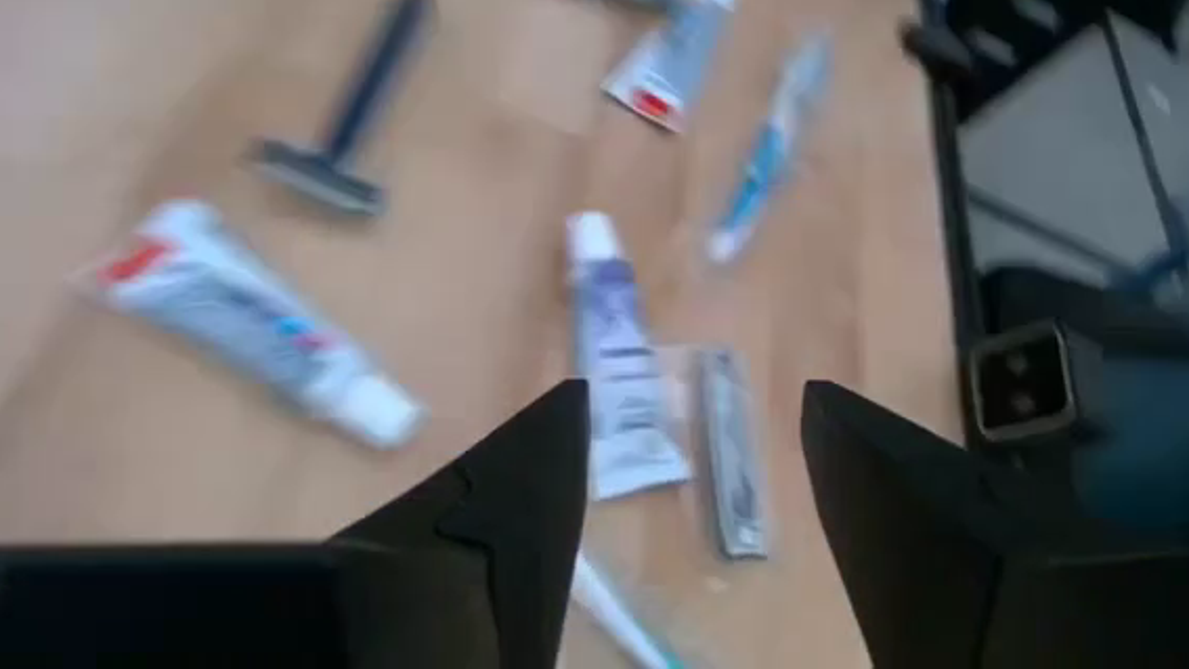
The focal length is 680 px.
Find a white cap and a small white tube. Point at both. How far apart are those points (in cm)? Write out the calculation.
White cap: pixel (374, 409), depth ≈ 19.5 cm
Small white tube: pixel (187, 279), depth ≈ 19.8 cm
Offset across the image ≈ 6.8 cm
Depth offset = 19.8 - 19.5 = 0.3 cm
Total distance = √(offset across the image² + depth offset²) = √(6.8² + 0.3²) = 6.8 cm
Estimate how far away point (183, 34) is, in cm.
24.0
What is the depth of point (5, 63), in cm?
21.2
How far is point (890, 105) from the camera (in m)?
0.395
